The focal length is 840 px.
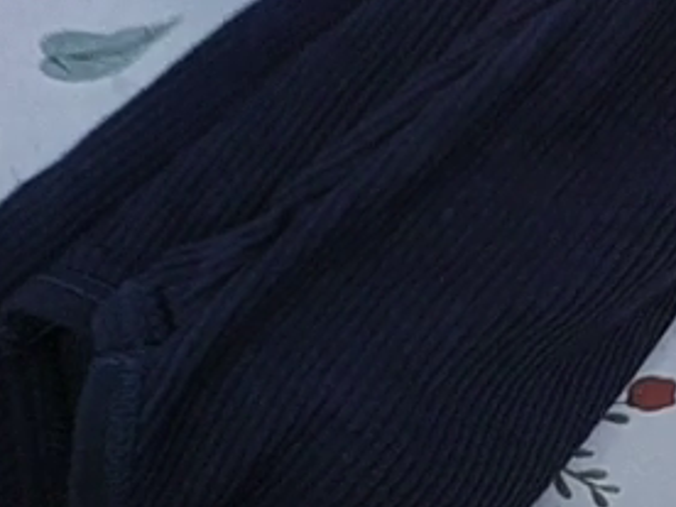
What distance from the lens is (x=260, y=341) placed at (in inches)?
4.22

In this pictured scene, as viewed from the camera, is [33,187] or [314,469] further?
[33,187]

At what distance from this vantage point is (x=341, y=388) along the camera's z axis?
0.357ft

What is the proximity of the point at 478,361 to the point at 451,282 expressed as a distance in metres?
0.01

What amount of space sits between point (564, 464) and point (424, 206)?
0.05 meters

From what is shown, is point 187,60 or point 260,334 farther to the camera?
point 187,60

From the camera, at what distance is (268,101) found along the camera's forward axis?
124mm

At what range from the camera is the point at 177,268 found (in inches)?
4.46

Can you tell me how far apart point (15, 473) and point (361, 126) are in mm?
74

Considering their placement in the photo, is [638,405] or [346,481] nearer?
[346,481]

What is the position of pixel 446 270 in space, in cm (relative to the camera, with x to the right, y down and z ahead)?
(1.5, 0.2, 11.6)

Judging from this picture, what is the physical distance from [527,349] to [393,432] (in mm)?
24

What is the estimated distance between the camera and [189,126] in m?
0.13

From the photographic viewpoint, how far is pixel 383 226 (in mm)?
116

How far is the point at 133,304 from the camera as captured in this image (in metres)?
0.11

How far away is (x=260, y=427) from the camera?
10.6cm

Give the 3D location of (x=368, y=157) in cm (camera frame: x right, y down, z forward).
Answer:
(0.4, -1.4, 11.9)

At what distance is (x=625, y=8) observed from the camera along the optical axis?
113mm

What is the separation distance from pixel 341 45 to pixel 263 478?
2.59 inches

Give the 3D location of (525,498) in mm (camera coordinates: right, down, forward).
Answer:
(28, 38, 123)

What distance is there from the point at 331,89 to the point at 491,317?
0.04 meters
